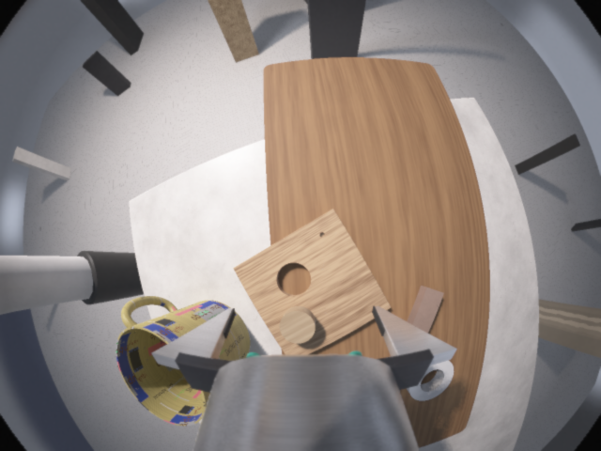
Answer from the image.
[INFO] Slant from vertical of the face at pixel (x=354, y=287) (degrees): 90
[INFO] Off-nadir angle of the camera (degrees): 8
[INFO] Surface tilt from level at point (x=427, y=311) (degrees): 0
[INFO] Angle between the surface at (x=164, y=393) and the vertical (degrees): 0
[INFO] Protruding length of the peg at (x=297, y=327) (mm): 19
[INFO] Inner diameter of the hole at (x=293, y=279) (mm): 35
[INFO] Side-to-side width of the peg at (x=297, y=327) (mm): 33
